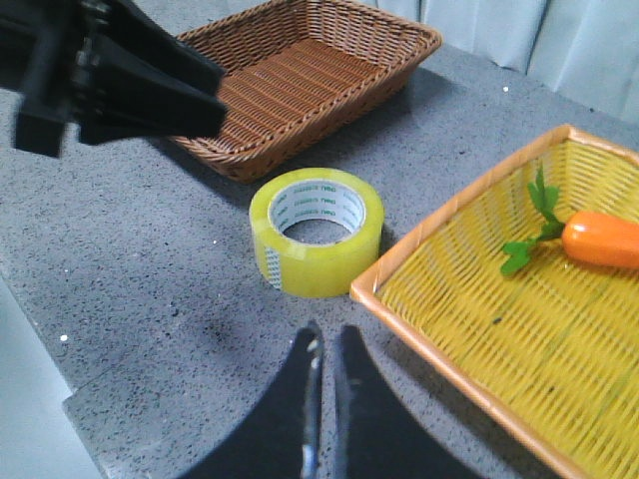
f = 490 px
Input: Please tell me the depth of the point at column 564, row 111 as seen from the camera. Roughly is fine.
Output: 23 in.
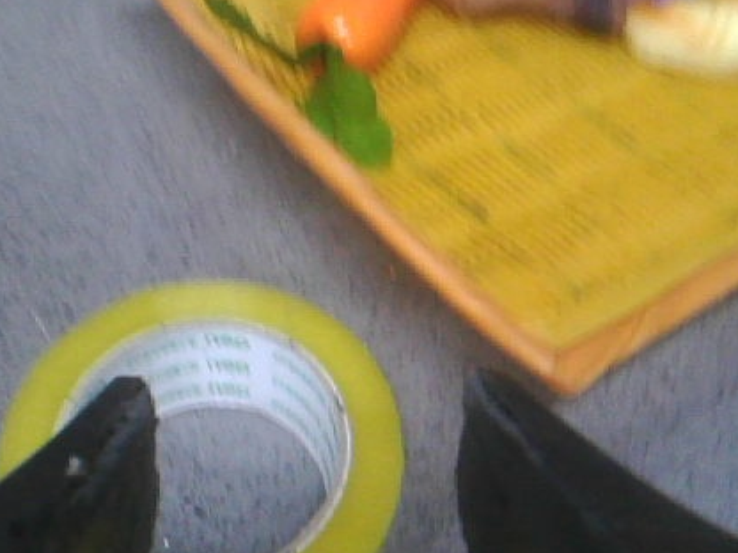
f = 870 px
Input: Please tell me the depth of the point at column 554, row 172 as seen from the camera. Roughly is fine.
Output: 15 in.
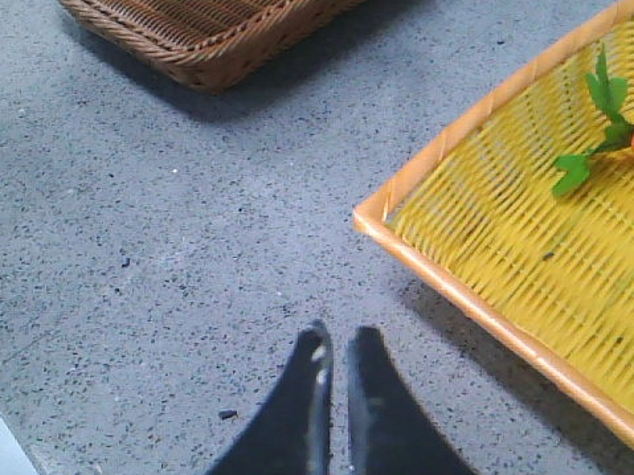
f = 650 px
Input: Please tell me the depth of the point at column 346, row 257 as seen from the camera. Roughly is fine.
Output: 15 in.
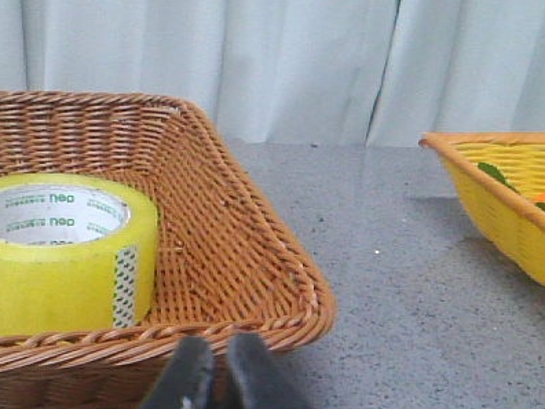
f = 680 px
Input: Please tell me the depth of the point at column 514, row 353 as seen from the camera. Roughly is fine.
Output: 16 in.
